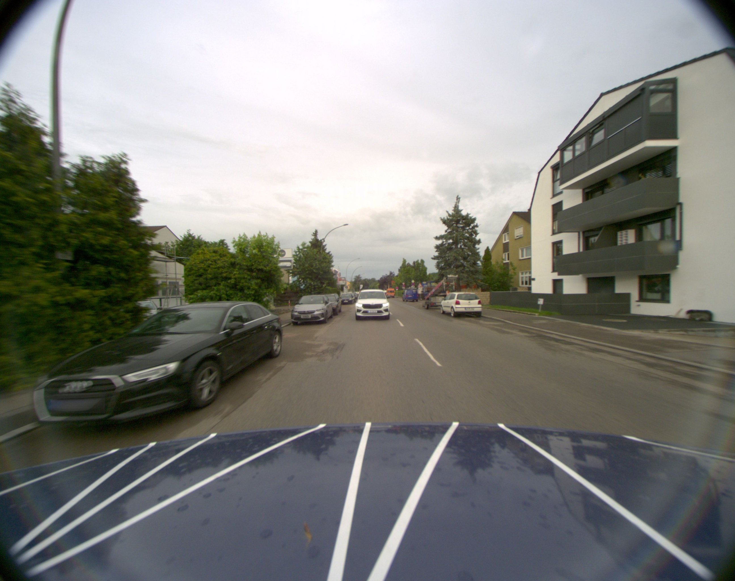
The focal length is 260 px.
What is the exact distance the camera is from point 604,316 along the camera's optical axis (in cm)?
1333

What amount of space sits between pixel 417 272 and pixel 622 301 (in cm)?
5015

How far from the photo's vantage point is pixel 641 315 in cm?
1324

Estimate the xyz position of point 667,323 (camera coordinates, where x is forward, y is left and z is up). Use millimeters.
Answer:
(10827, -12547, -1252)

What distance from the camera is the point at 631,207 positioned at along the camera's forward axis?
12221mm

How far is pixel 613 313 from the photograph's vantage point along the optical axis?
541 inches

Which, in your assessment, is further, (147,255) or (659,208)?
(659,208)

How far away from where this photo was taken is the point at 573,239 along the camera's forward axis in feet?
57.5

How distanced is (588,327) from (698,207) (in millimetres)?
7099

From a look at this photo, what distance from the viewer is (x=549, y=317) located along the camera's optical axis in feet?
44.0

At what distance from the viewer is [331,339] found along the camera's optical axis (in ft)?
29.8

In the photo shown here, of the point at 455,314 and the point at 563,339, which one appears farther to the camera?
the point at 455,314

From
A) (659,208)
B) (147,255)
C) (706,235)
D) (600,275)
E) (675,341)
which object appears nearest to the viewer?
(147,255)

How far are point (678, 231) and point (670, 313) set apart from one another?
3757 millimetres

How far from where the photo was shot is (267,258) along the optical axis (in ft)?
45.3

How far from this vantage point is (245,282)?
13130 mm

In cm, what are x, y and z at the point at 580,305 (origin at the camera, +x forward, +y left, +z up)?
(1370, -1123, -66)

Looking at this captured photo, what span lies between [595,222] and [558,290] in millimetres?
6636

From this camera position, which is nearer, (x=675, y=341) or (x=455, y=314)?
(x=675, y=341)

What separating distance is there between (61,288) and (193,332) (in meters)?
2.59

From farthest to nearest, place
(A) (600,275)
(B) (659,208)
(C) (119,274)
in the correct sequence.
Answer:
(A) (600,275)
(B) (659,208)
(C) (119,274)

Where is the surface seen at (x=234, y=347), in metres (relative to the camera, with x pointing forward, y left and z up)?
(4.25, 2.21, -0.89)

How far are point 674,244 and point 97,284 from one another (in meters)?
20.6
